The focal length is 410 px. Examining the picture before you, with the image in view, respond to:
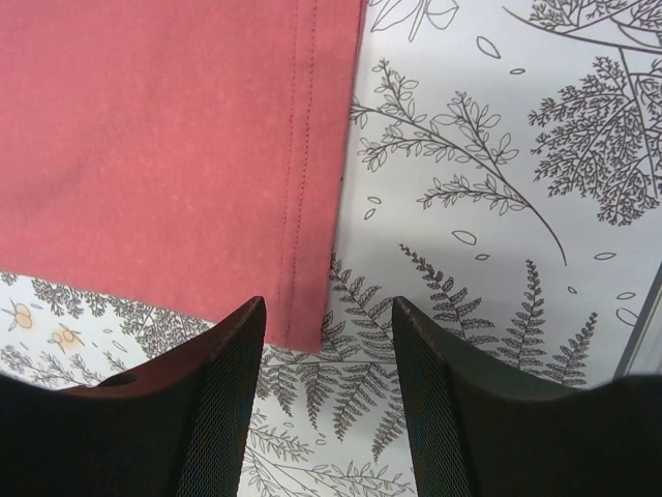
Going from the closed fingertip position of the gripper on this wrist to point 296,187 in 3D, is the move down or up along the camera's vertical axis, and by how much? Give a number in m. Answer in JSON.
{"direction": "up", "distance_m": 0.043}

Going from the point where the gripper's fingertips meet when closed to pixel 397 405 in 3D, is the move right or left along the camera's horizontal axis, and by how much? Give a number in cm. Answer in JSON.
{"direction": "right", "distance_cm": 2.9}

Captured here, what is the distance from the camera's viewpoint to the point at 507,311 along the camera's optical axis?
144 millimetres

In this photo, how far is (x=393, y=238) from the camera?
14.7 cm

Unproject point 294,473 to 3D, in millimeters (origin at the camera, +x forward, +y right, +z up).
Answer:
(200, -18, -109)

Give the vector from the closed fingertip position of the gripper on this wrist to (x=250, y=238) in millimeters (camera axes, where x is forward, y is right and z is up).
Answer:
(14, -31, 25)

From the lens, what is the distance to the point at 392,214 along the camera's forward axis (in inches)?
5.69

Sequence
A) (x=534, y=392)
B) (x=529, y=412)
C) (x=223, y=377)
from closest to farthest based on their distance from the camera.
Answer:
(x=529, y=412), (x=534, y=392), (x=223, y=377)

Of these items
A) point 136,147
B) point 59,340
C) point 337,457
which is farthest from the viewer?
point 59,340

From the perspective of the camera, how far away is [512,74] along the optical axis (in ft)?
0.396

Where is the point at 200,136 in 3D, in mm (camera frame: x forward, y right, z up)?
(155, -50, 45)

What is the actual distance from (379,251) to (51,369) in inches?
7.95

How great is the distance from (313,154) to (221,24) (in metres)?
0.055

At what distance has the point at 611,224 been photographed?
0.126 m

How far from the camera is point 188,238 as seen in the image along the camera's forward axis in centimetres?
17.1

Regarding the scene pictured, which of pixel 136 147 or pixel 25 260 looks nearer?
pixel 136 147

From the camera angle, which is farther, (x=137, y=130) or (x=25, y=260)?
(x=25, y=260)

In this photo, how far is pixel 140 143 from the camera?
163 millimetres

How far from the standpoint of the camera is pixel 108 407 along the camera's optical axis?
4.6 cm

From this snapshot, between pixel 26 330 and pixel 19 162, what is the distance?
0.314 ft

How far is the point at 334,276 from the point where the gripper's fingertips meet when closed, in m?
0.014

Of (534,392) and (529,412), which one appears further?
(534,392)

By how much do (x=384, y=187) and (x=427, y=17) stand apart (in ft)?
0.176

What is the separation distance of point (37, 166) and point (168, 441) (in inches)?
6.87

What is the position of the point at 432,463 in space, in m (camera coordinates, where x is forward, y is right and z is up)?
(0.087, 0.022, -0.046)

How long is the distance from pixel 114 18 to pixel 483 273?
164 mm

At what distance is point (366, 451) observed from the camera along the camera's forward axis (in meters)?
0.183
